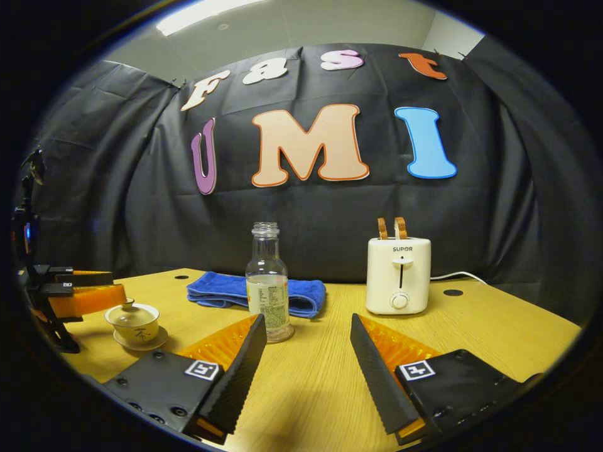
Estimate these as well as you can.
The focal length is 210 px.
blue towel visible?
Answer: Yes.
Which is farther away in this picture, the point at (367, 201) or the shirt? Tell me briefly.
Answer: I can't tell, because I don't see any shirt.
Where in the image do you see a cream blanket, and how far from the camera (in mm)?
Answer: I can't spot any cream blanket.
Give the pixel coordinates of a bottle.
Answer: (268, 282)
How much extra distance from the camera does the point at (157, 215) have compared with the point at (293, 107)? No need to be exact. Tell me briefly.
Answer: It's 177mm farther away.
Check whether the distance from the camera to the toaster is below 200mm.
Answer: No.
